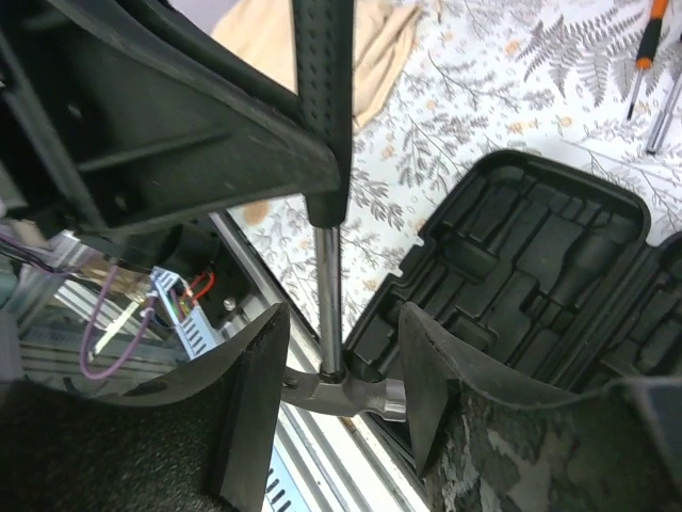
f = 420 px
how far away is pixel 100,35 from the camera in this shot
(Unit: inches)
4.3 in
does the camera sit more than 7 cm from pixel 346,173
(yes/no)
yes
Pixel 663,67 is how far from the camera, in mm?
346 mm
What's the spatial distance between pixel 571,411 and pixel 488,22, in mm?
504 mm
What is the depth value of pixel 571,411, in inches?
1.5 in
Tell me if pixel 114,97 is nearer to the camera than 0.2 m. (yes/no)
yes
